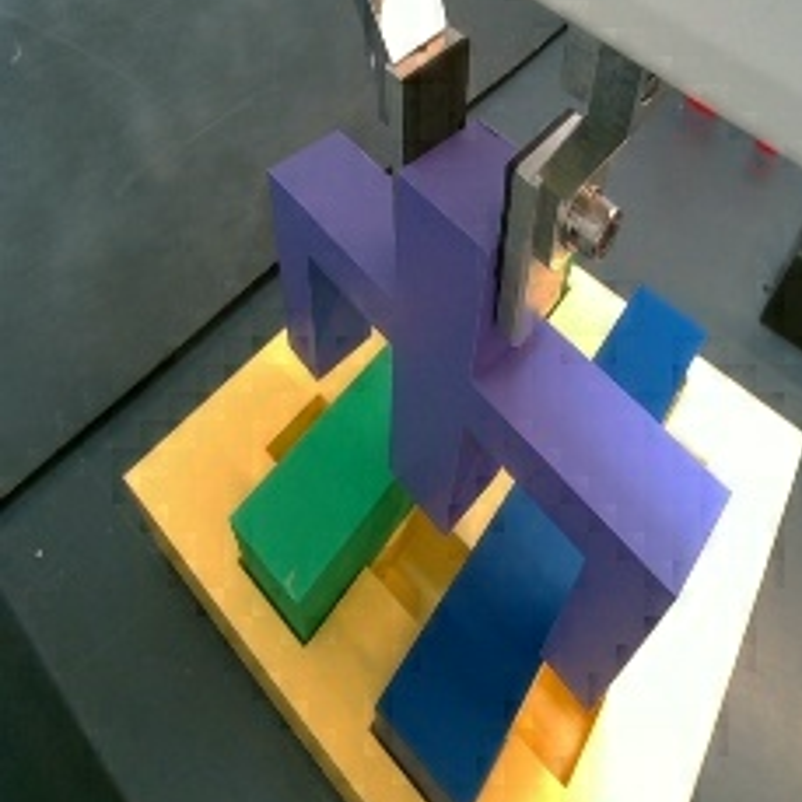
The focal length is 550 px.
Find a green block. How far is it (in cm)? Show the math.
Position in the image: (327, 509)
Opposite edges: (291, 452), (390, 529)
Apparent span = √((390 - 291)² + (529 - 452)²) = 125 px
Physical span ≈ 4.7 cm
Depth = focal length · physical span / apparent span = 550 · 4.7 / 125 = 20.7 cm
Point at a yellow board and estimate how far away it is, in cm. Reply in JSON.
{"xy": [558, 754], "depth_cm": 22.0}
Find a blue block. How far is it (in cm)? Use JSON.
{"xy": [653, 348], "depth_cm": 25.8}
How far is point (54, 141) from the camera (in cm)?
29.1
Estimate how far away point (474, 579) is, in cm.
19.3
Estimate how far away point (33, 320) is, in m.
0.283
